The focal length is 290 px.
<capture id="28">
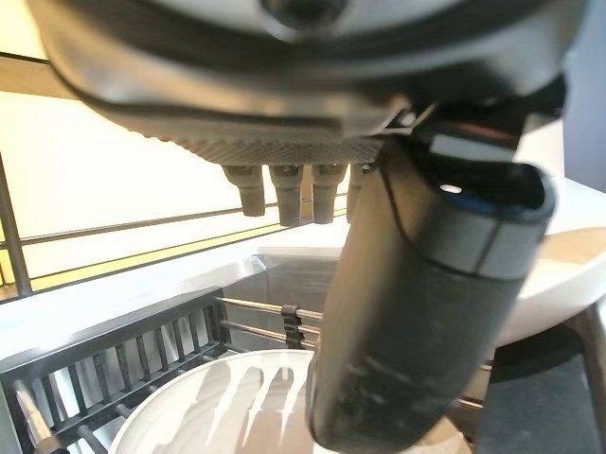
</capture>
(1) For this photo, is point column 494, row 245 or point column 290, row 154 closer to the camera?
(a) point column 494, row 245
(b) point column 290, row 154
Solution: a
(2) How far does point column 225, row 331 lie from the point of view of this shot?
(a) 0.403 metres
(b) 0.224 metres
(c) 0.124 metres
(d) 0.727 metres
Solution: a
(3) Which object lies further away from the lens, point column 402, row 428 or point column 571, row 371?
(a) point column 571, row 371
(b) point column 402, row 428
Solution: a
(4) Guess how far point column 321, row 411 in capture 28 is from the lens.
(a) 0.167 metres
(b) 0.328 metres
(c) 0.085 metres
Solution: c
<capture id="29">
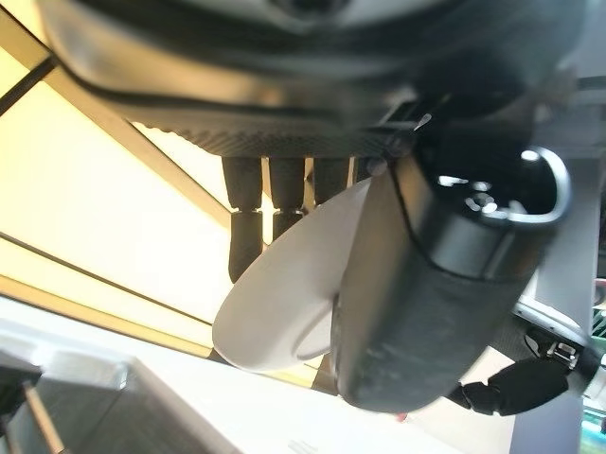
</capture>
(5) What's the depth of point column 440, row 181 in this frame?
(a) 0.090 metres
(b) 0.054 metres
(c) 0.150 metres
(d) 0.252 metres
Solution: b
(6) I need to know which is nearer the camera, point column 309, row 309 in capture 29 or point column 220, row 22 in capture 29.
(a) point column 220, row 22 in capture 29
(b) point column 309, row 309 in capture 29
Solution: a
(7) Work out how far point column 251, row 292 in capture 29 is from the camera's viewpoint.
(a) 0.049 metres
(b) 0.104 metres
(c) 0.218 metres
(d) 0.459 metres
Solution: b
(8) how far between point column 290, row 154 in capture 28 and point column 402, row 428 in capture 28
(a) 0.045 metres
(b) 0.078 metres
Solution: b
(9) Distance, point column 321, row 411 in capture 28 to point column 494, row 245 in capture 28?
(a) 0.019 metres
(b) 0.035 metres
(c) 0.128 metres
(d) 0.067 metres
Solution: d
